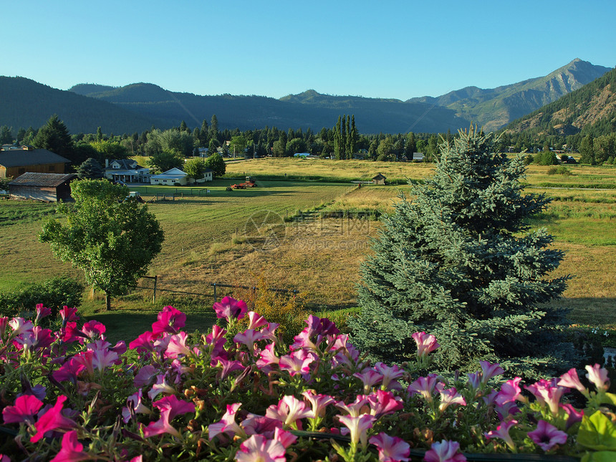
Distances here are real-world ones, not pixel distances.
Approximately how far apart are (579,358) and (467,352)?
2.11 metres

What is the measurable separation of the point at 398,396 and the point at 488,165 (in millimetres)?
6395

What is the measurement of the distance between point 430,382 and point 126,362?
1503 millimetres

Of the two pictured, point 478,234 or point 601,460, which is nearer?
point 601,460

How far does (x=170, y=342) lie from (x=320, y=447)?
0.78m

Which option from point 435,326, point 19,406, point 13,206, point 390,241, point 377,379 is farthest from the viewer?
point 13,206

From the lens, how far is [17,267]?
20047 mm

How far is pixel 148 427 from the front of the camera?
4.35 feet

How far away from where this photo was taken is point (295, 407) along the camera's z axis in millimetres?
1347

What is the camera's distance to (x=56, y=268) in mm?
20391

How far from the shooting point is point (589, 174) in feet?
234

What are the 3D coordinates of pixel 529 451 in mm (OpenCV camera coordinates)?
(721, 718, 1322)

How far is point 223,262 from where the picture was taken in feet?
70.9

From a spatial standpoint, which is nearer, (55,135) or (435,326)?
(435,326)

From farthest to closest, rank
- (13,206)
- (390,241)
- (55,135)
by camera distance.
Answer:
(55,135) > (13,206) > (390,241)

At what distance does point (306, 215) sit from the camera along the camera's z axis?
116ft

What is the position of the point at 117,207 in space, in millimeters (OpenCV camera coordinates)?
(-7502, -929, 15969)

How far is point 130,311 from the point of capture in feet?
50.7

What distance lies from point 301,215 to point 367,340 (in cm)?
2852

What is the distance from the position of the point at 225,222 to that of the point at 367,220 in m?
11.6

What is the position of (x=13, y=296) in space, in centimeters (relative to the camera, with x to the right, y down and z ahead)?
(-914, 203, 1263)

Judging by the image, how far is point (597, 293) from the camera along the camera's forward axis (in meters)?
16.6

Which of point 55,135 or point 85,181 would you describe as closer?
point 85,181
